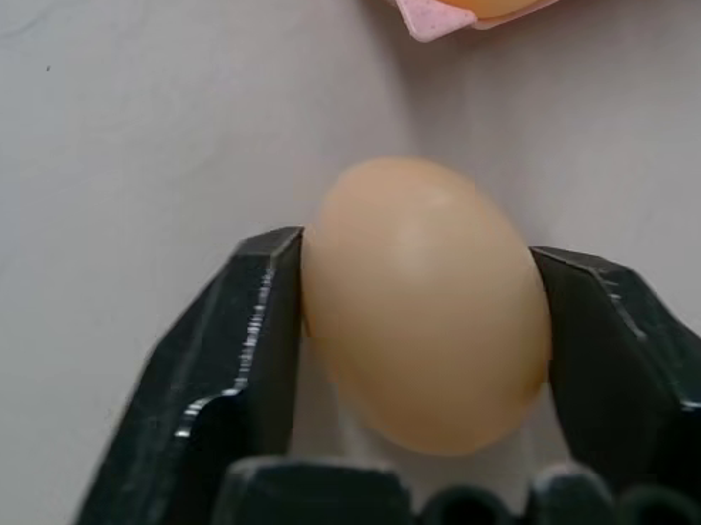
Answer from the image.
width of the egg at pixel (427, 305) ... 0.037 metres
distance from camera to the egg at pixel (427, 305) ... 0.079 metres
